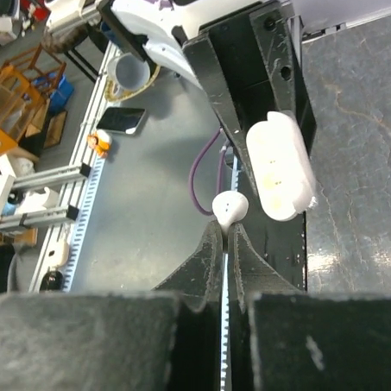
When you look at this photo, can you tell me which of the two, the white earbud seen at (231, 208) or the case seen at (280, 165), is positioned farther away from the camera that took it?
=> The case
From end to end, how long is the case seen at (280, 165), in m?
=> 0.069 meters
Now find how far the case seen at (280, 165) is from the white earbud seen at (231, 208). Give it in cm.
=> 7.5 centimeters
